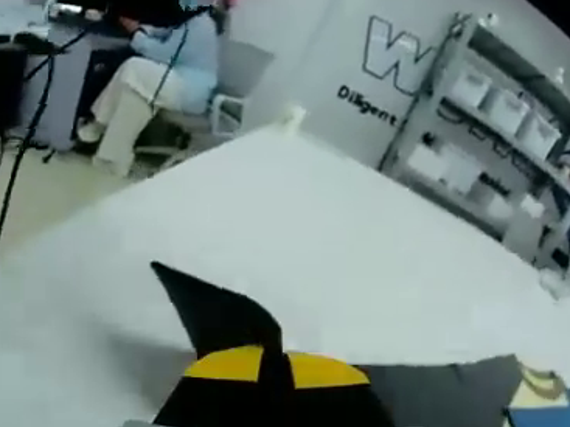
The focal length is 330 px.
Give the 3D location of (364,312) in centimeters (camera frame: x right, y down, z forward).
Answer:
(8.0, 10.0, 31.5)

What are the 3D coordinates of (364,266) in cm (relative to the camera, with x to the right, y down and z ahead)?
(10.0, 6.7, 40.5)

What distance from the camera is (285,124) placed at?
848mm

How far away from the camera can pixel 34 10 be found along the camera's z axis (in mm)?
168

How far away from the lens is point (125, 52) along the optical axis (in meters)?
1.58

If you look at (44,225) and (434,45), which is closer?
(44,225)

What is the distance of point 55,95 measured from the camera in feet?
4.91

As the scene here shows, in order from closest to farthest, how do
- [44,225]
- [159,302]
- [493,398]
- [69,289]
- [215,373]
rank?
[215,373] < [69,289] < [159,302] < [493,398] < [44,225]

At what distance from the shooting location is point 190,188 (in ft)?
1.24

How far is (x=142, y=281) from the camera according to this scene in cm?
22.3

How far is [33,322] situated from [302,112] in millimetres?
803

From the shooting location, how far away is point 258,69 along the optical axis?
76.21 inches

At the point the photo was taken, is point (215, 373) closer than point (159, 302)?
Yes

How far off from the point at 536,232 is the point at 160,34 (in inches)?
111.59

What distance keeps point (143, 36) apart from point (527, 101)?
2.97 m

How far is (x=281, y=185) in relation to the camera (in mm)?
519

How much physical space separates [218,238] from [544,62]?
10.516ft
